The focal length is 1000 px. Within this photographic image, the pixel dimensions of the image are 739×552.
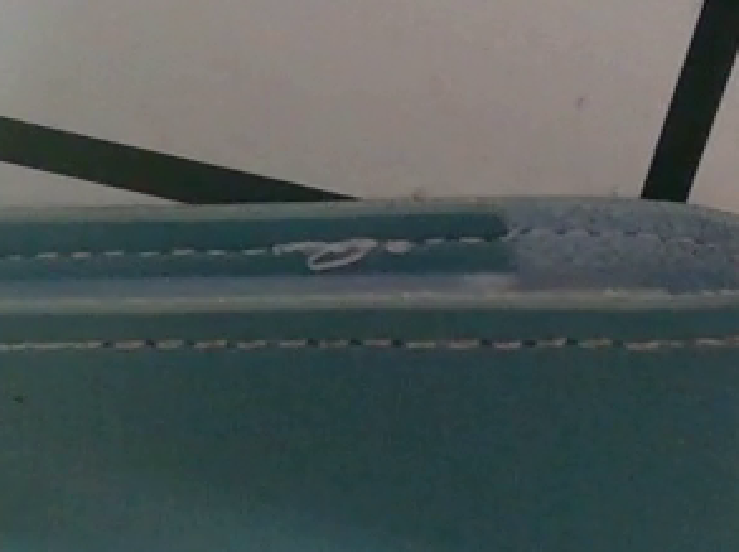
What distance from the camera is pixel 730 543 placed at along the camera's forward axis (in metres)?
0.072

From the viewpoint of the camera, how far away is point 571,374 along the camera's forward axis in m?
0.068

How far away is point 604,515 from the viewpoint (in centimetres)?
7.2

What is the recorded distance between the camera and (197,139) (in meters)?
0.086

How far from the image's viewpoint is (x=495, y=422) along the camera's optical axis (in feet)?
0.231

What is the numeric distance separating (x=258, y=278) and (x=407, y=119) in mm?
18

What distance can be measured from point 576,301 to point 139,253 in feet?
0.121

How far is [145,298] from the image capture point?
0.075 m

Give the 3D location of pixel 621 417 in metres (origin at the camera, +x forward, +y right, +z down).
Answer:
(0.069, 0.018, 0.010)

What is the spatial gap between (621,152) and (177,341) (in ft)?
0.128

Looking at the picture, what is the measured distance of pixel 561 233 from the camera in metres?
0.079

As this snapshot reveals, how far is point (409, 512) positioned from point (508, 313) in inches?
0.70

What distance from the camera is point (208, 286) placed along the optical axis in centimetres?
7.8

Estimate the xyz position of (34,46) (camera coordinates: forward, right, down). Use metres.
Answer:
(0.085, -0.027, -0.019)

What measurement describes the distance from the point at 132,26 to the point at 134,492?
0.037m

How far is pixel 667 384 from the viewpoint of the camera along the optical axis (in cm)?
6.7

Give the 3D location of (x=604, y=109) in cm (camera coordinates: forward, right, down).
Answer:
(8.1, 1.9, -1.4)
